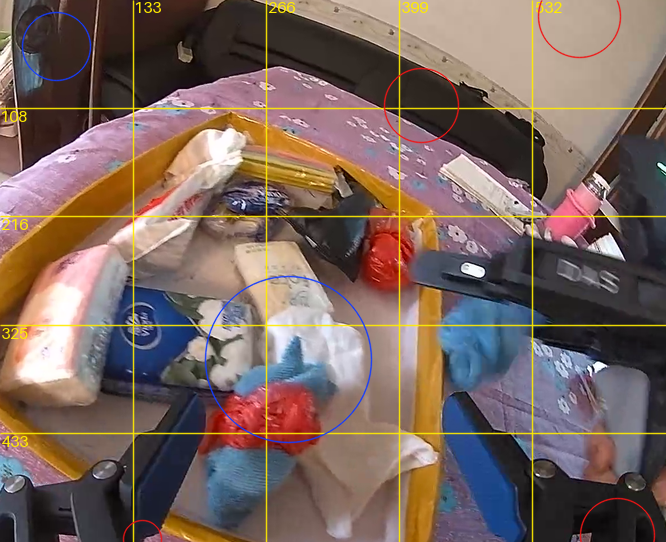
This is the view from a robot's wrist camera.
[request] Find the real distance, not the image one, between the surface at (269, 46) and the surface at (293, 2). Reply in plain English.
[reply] The distance separating the surface at (269, 46) and the surface at (293, 2) is roughly 35.2 cm.
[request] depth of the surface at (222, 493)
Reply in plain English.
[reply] The distance between the camera and the surface at (222, 493) comes out to 11.4 cm.
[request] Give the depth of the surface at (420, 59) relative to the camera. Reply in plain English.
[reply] The surface at (420, 59) is at a depth of 150.8 cm.
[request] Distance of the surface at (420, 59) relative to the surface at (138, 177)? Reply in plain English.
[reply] The vector from the surface at (138, 177) to the surface at (420, 59) has a length of 173.1 cm.
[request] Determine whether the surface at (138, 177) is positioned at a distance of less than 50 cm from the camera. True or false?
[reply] True.
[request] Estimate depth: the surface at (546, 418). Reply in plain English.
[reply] The z-distance from the camera to the surface at (546, 418) is 26.1 cm.
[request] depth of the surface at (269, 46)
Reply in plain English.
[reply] The surface at (269, 46) has a depth from the camera of 135.5 cm.
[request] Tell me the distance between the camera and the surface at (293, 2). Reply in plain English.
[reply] The depth of the surface at (293, 2) is 139.2 cm.
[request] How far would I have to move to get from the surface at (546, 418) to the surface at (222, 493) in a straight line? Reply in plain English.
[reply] Measured in 3D, the distance from the surface at (546, 418) to the surface at (222, 493) is 28.7 cm.
